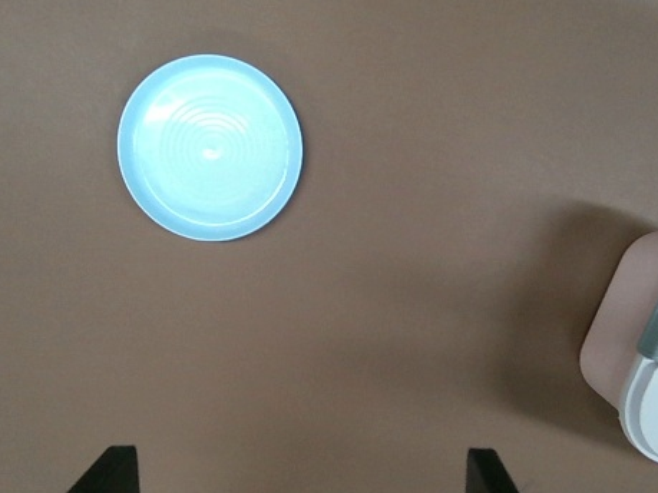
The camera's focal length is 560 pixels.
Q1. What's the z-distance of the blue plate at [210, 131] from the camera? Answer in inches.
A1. approximately 22.3in

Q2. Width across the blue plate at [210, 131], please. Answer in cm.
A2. approximately 18.3cm

